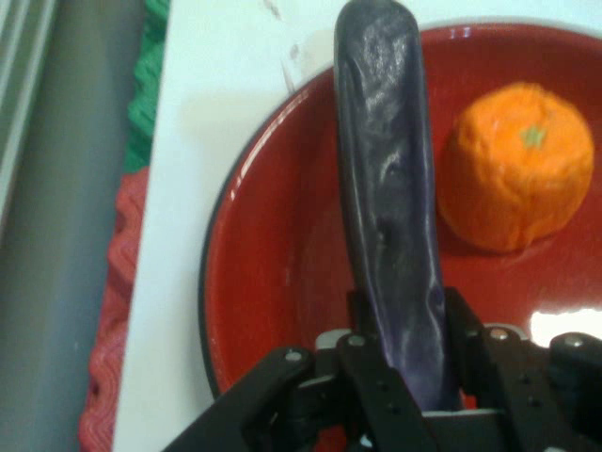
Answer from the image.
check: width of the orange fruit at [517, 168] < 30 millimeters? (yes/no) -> no
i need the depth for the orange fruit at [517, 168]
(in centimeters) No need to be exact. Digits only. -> 22
